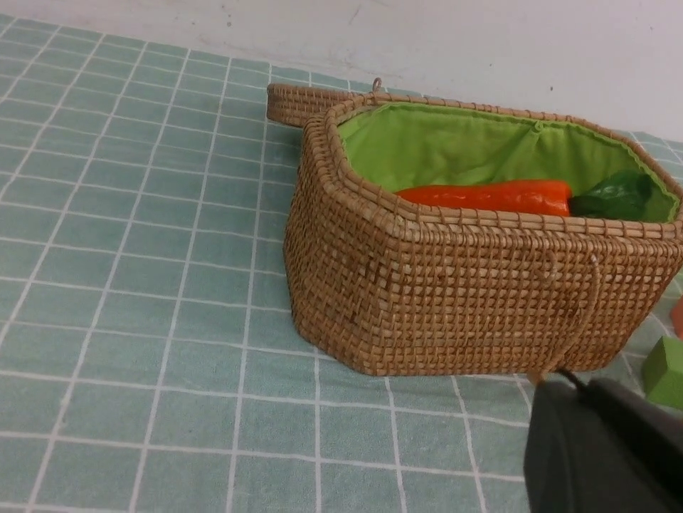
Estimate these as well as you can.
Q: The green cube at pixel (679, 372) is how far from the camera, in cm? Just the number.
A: 44.6
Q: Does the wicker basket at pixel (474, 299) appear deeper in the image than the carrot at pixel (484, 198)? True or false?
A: False.
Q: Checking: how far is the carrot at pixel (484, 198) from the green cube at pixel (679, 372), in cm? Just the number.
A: 17.8
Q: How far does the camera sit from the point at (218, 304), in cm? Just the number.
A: 45.1
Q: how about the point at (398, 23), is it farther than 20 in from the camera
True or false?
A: True.
